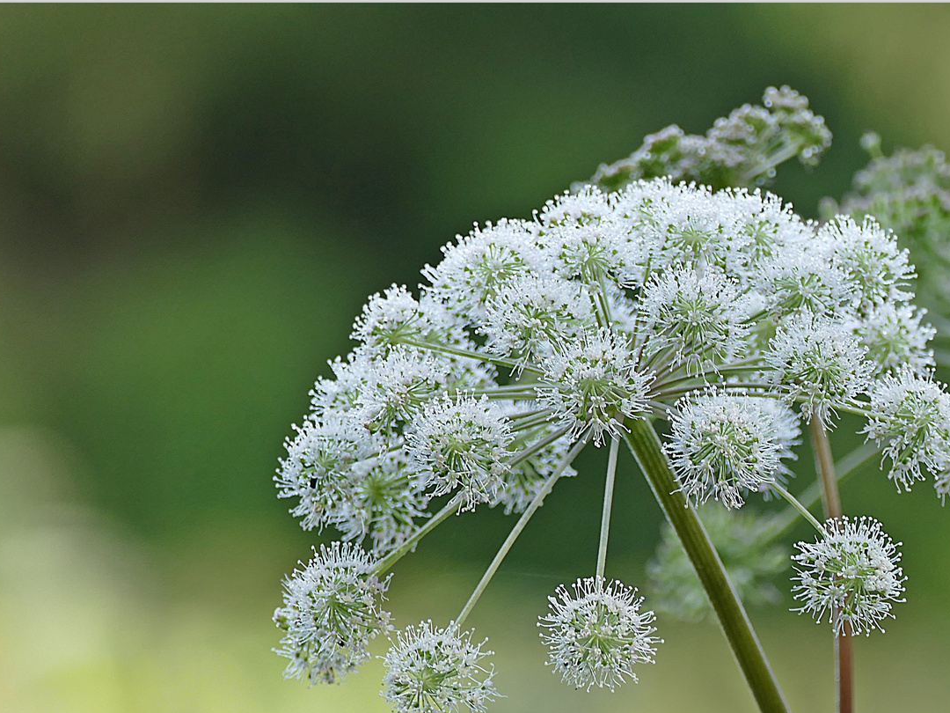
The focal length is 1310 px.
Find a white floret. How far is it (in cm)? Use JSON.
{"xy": [330, 614], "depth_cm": 19.1}
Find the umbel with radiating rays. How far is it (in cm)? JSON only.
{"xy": [612, 380], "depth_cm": 18.3}
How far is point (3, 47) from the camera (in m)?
0.287
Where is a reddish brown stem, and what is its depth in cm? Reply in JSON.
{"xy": [838, 643], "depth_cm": 21.0}
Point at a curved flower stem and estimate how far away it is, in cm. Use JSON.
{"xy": [743, 650], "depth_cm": 19.5}
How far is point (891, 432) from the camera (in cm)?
19.0
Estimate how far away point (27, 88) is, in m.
0.302
